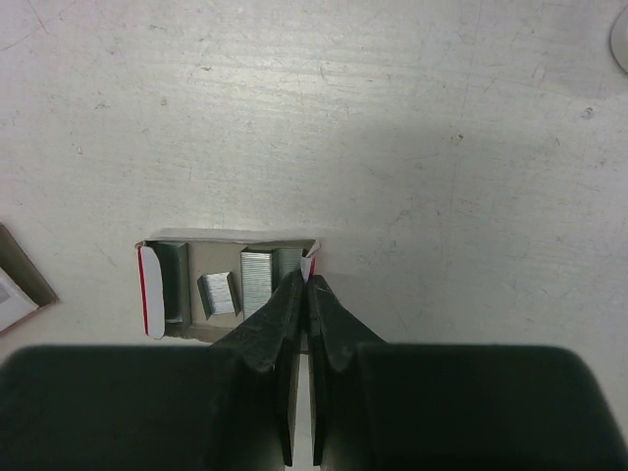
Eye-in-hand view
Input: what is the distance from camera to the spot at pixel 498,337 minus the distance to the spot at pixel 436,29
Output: 2.3cm.
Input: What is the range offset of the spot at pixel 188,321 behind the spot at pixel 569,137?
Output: Looks like 2.9cm.
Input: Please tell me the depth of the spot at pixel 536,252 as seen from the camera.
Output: That's 14.0cm.
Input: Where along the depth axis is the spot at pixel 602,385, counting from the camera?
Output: I'd estimate 15.0cm.
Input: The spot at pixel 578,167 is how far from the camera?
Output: Roughly 13.2cm from the viewpoint.
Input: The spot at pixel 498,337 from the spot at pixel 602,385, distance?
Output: About 4.6cm, straight-line.
